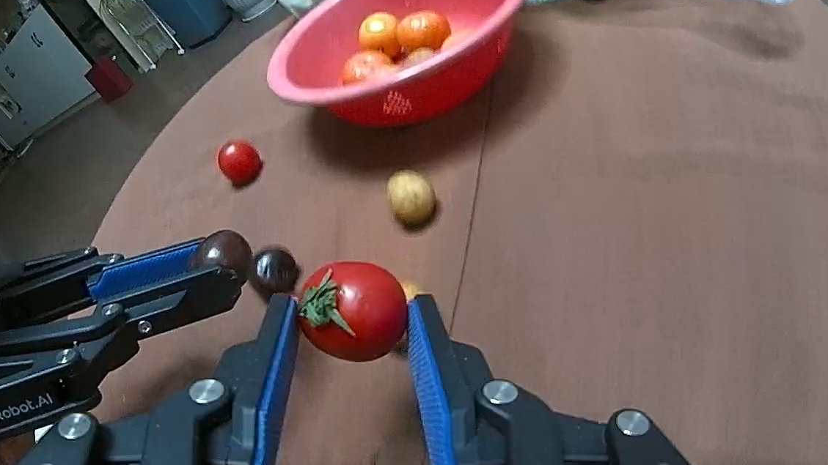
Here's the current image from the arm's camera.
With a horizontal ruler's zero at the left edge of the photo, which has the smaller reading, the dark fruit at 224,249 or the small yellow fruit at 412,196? The dark fruit
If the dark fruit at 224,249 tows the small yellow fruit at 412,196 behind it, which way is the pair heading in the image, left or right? Left
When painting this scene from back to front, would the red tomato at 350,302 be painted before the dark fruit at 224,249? No
